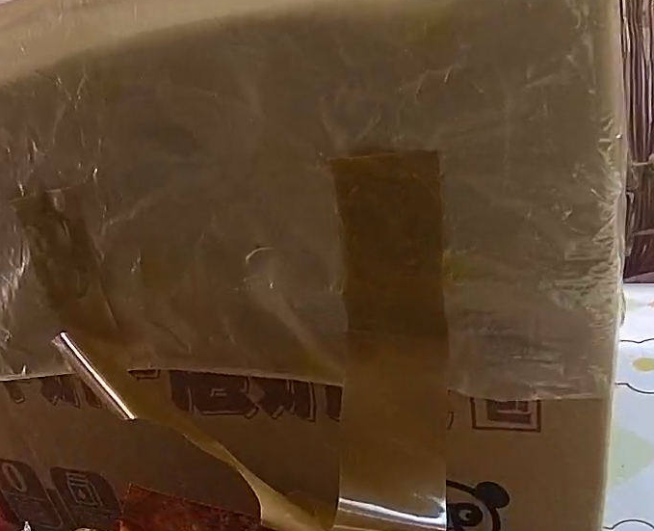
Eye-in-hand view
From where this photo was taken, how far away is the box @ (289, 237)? 7.6 inches
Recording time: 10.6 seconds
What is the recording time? The recording time is 10.6 seconds.
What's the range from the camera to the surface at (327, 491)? 8.9 inches
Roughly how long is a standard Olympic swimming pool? 50 metres
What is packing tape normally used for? It is normally used to seal boxes and parcels.
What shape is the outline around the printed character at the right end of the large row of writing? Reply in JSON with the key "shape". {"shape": "square"}
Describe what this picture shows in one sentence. A brown cardboard box with dark printing is partly covered by a clear plastic sheet, with strips of brown tape on its side.
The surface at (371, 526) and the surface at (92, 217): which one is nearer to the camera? The surface at (371, 526)
